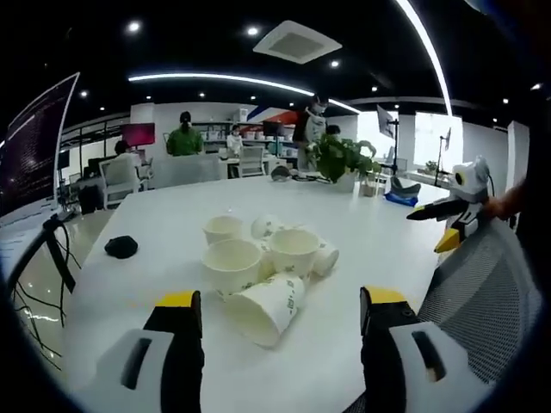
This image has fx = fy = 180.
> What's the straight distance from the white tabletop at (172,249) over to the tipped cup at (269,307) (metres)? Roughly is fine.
0.31 metres or so.
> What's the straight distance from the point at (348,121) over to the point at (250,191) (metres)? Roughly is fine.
6.02 metres or so.
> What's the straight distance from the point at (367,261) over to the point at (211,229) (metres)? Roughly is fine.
0.31 metres or so.
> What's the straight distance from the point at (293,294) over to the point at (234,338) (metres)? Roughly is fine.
0.10 metres or so.
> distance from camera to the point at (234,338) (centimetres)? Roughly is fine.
Around 18 centimetres.
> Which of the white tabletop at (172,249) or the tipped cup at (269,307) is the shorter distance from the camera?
That's the tipped cup.
